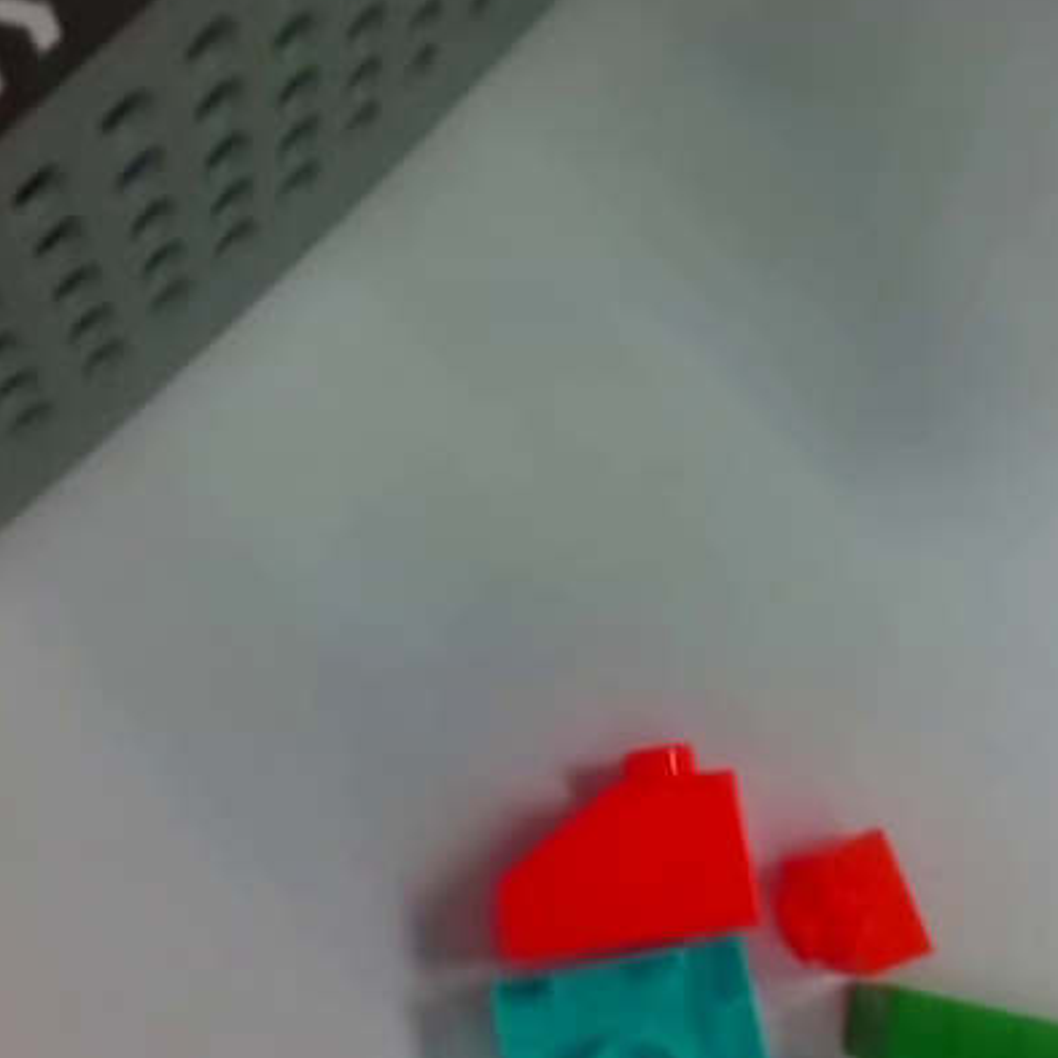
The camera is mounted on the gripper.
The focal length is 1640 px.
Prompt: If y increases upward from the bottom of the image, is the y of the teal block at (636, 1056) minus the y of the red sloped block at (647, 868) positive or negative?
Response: Negative

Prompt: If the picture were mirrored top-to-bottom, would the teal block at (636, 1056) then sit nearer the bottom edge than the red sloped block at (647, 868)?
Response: No

